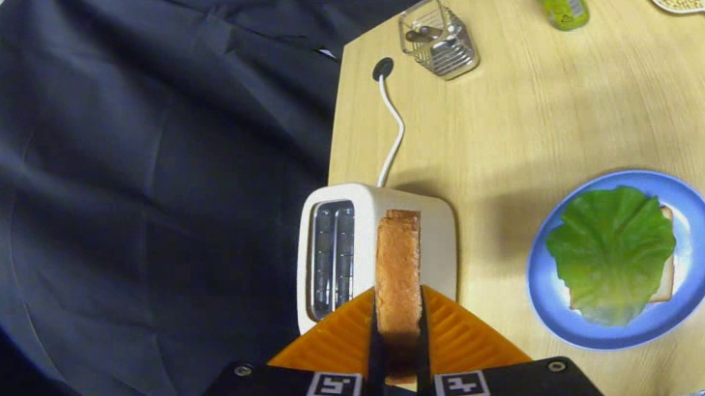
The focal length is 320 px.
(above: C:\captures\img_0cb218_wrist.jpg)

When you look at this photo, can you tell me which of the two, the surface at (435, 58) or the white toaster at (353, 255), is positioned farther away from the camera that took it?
the surface at (435, 58)

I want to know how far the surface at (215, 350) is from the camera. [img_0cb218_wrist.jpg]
~68.0 centimetres

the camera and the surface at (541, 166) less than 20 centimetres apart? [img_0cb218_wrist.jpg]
no

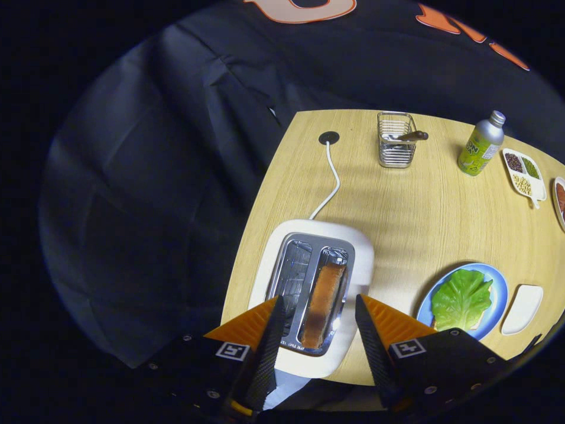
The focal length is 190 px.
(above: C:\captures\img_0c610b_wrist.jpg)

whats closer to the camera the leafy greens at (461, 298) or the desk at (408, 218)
the leafy greens

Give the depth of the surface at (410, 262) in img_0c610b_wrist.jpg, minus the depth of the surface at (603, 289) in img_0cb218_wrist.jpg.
6.3 centimetres

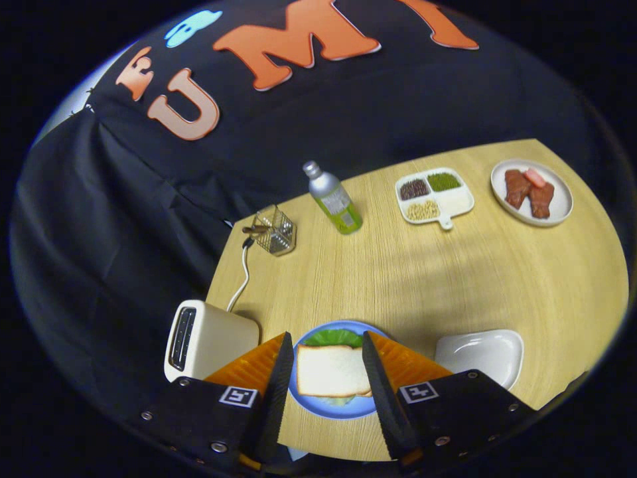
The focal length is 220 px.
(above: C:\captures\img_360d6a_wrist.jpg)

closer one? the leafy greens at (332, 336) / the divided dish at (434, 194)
the leafy greens

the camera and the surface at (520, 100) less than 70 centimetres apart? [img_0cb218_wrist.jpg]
yes

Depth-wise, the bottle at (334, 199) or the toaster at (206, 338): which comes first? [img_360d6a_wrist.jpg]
the toaster

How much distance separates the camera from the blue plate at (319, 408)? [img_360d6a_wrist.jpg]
~24.8 centimetres

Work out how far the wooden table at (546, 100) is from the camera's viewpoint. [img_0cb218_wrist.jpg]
~31.9 centimetres

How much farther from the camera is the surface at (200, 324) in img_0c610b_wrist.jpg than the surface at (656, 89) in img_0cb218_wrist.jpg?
39.7 centimetres

